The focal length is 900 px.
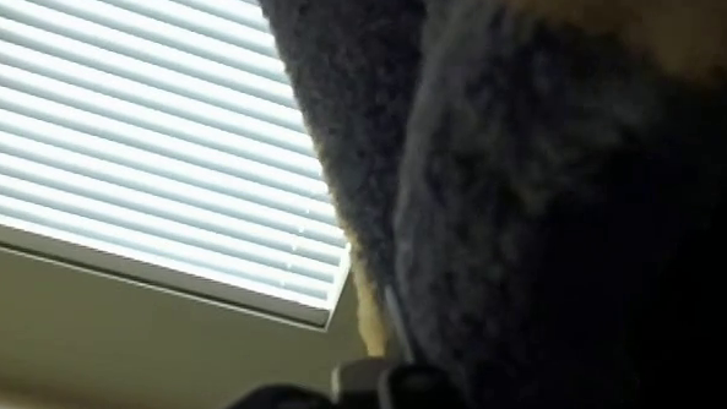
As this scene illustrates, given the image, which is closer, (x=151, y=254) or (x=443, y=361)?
(x=443, y=361)

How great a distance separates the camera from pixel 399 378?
4.85 inches

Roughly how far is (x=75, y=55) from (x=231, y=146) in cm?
21.0

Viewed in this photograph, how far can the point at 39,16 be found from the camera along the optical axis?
1.017 metres

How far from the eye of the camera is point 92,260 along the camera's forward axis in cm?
109.3

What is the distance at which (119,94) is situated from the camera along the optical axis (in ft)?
3.440

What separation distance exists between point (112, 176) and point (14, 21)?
21.2cm

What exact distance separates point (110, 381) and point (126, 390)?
0.077 feet

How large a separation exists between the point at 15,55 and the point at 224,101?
0.249 metres

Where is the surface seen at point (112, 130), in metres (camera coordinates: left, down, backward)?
(0.302, -0.089, -1.059)

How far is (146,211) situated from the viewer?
3.575 feet

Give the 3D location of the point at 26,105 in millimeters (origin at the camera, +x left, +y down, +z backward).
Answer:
(400, -117, -1042)

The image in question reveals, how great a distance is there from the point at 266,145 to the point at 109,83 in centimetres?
19.9

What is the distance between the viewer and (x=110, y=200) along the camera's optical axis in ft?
3.551

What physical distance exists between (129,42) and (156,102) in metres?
0.076

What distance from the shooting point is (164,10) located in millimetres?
1027

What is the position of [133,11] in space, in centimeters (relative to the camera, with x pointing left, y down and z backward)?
(26.7, -22.3, -102.5)

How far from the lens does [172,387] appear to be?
3.751 ft

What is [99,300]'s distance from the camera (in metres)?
1.101
